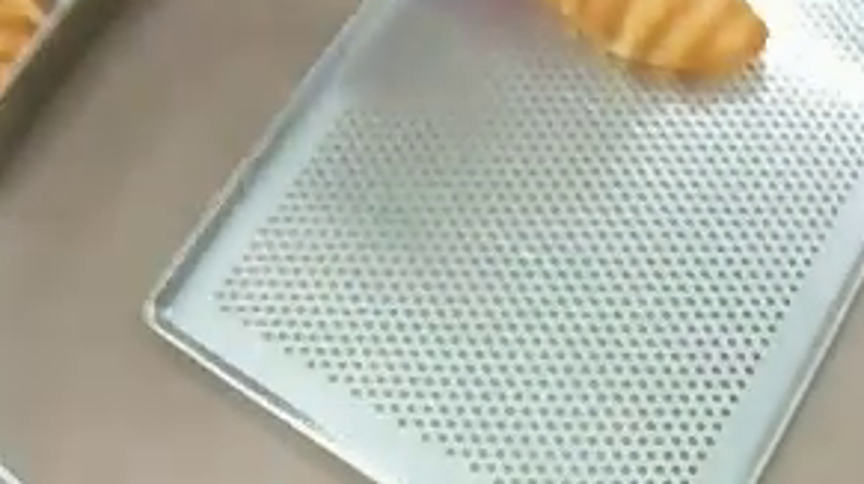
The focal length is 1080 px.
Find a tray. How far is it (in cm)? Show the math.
Pixel: (541, 280)
Endpoints: (340, 40), (835, 328)
Apparent span = √((835 - 340)² + (328 - 40)²) = 573 px
Real span ≈ 31.0 cm
Depth = focal length · real span / apparent span = 1080 · 31.0 / 573 = 58.4 cm
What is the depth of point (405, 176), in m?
0.563
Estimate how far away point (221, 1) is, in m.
0.605
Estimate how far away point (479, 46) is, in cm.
58.8
